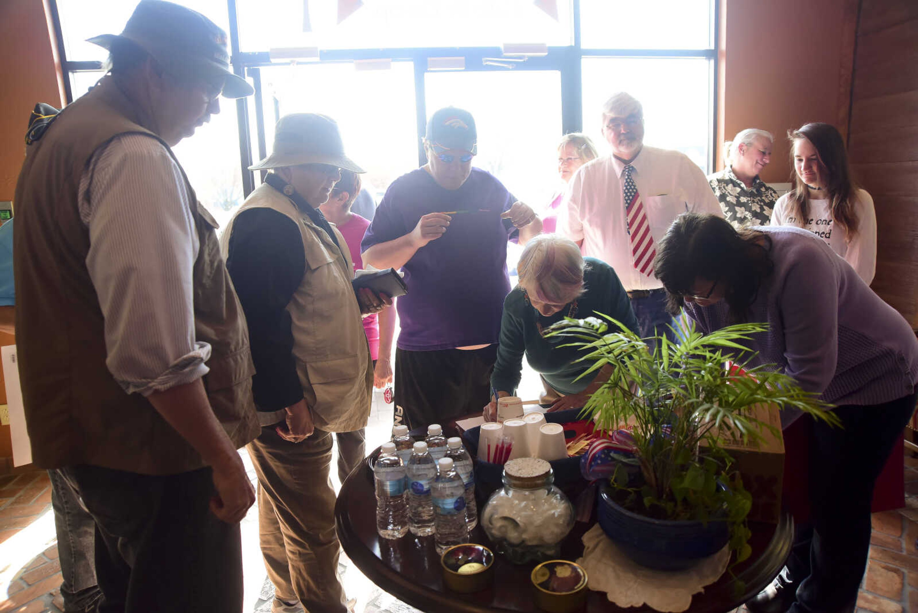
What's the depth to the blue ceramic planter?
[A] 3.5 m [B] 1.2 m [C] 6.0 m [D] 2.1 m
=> B
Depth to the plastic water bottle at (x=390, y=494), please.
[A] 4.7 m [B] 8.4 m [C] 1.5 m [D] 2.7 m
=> C
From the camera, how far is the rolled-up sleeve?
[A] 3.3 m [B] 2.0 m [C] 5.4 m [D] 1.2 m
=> D
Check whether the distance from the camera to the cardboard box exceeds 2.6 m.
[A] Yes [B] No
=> B
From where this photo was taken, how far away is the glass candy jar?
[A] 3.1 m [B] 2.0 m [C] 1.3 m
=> C
